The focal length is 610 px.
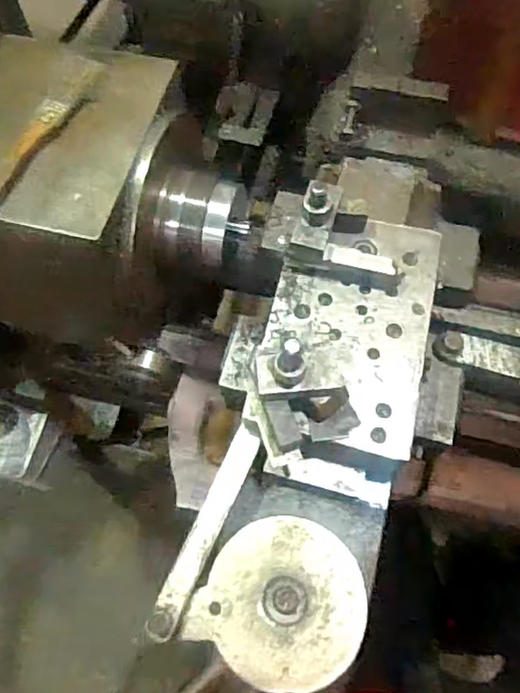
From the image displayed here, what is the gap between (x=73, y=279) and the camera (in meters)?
0.635

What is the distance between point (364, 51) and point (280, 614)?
1.862 feet

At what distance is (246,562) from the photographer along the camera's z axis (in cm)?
41.8

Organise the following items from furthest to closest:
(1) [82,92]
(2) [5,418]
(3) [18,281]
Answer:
(2) [5,418] → (3) [18,281] → (1) [82,92]

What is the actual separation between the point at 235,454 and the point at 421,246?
0.211 m

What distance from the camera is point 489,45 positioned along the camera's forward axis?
51.6 cm

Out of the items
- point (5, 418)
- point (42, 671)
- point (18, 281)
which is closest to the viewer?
point (18, 281)

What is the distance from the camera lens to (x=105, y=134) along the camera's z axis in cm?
38.8

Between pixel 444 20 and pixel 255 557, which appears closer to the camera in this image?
pixel 255 557

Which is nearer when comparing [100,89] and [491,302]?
[100,89]

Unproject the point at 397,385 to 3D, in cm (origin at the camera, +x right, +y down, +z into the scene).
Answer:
(9.4, 2.5, 43.0)

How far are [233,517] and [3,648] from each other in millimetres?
984

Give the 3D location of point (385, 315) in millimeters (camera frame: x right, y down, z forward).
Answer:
(91, -25, 449)

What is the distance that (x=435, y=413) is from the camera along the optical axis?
478 mm

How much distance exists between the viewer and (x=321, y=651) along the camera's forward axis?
396 millimetres

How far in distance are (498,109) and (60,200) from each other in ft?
1.396

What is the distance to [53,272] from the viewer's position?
619 millimetres

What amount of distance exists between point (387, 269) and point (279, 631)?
0.820 feet

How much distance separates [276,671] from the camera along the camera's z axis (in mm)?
394

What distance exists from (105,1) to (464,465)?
0.641m

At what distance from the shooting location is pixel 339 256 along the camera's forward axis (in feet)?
1.445

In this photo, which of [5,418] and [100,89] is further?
[5,418]

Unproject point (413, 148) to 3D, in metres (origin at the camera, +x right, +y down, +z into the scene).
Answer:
(0.140, -0.183, 0.550)
